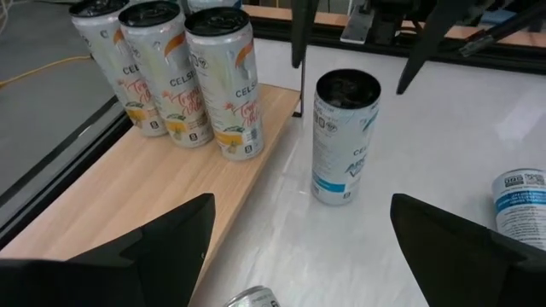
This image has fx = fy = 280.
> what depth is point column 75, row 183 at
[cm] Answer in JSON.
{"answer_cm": 31.7}
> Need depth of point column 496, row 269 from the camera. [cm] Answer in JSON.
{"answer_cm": 6.1}
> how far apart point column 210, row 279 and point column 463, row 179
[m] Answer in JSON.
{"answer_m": 0.333}
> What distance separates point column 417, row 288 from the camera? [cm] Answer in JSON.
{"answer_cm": 27.1}
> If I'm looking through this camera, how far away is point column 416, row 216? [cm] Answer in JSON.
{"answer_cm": 8.8}
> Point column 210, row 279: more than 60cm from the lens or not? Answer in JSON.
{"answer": false}
